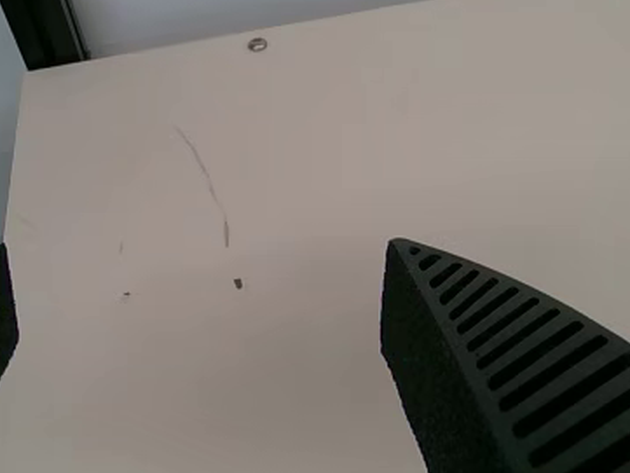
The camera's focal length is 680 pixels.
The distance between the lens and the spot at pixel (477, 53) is 46.9 cm.
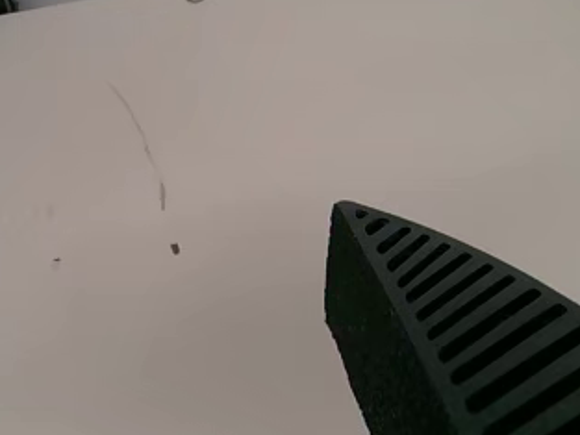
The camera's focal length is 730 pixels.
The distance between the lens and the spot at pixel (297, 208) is 36.4 cm.
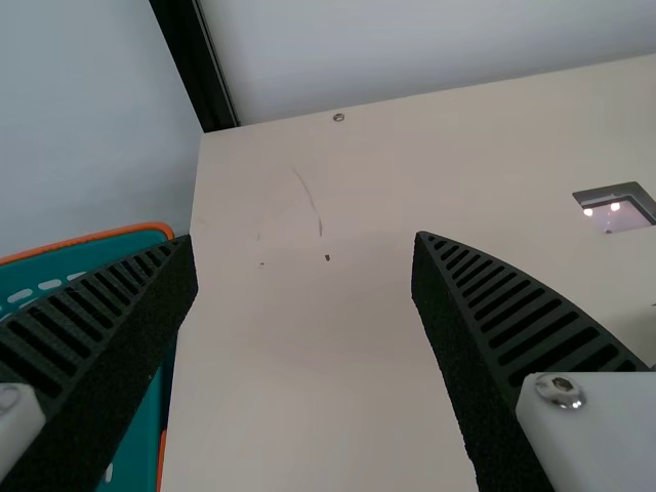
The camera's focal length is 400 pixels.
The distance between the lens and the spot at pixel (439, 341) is 11.0 cm.
